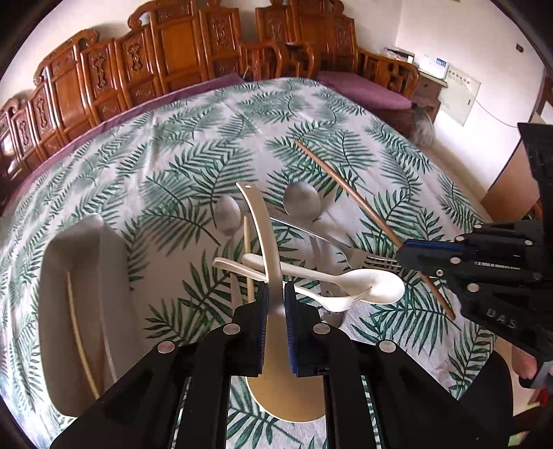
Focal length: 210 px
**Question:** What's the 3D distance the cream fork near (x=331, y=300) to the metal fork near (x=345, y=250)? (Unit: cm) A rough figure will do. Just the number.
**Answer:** 6

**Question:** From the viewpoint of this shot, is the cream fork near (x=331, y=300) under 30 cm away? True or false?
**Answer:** True.

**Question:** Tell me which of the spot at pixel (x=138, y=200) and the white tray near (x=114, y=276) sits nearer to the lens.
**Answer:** white tray near (x=114, y=276)

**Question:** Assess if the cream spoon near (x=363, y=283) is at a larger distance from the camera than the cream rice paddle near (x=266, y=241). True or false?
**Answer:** True.

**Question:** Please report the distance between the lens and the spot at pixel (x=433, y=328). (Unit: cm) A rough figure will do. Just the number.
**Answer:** 16

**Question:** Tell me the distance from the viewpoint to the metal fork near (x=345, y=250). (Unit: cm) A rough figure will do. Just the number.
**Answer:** 21

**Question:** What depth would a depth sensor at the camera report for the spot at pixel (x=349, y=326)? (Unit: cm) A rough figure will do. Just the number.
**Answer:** 17

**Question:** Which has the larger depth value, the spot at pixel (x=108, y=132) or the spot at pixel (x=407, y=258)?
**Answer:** spot at pixel (x=108, y=132)

